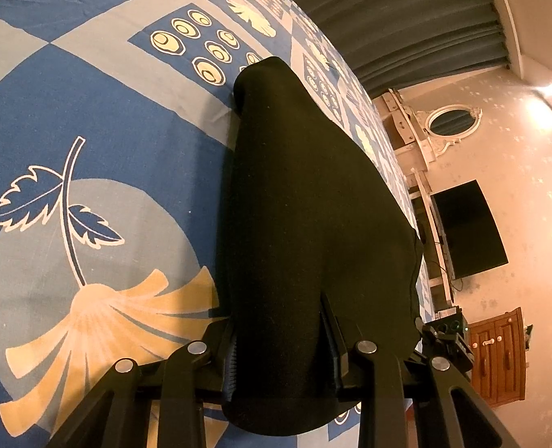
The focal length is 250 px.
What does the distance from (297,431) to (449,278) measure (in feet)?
6.54

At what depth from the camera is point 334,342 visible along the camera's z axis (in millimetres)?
80

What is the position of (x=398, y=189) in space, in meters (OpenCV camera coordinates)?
(0.449, -0.130, 0.833)

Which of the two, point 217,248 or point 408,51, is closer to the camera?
point 217,248

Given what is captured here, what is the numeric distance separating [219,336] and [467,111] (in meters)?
3.39

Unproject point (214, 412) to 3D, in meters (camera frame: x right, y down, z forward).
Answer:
(-0.029, 0.085, 0.087)

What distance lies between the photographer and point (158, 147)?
0.379ft

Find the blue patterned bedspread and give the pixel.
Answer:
(77, 128)

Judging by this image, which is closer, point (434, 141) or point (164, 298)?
point (164, 298)

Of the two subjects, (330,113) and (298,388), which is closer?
(298,388)

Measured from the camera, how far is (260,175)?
0.366 feet

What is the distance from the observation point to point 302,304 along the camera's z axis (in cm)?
9.1

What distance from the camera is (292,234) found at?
0.333 feet

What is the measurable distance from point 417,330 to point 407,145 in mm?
2368

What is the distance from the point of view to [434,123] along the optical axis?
241.7 cm

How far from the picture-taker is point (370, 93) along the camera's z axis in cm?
270.2

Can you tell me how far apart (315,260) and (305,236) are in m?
0.01

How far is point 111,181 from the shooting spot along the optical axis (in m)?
0.09
